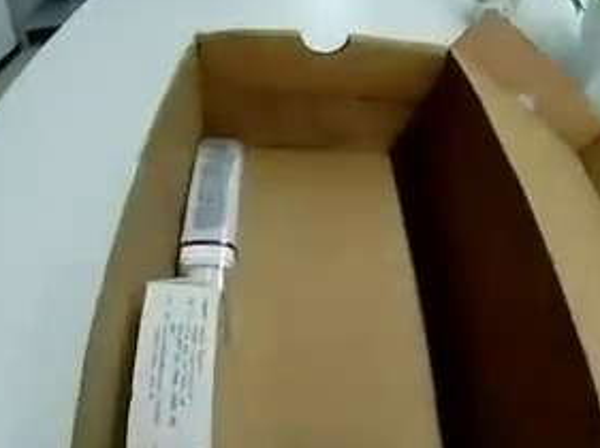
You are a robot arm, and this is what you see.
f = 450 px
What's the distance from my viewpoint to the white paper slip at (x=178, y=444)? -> The distance from the camera to the white paper slip at (x=178, y=444) is 12.1 cm.
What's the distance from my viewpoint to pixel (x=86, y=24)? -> The distance from the camera to pixel (x=86, y=24) is 45.6 cm.
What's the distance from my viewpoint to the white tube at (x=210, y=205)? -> The distance from the camera to the white tube at (x=210, y=205) is 23.1 cm.
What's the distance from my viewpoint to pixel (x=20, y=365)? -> The distance from the camera to pixel (x=20, y=365) is 19.4 cm.
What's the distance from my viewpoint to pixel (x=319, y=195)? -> The distance from the camera to pixel (x=319, y=195) is 28.1 cm.
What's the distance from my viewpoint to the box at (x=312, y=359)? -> The distance from the camera to the box at (x=312, y=359) is 20.8 cm.
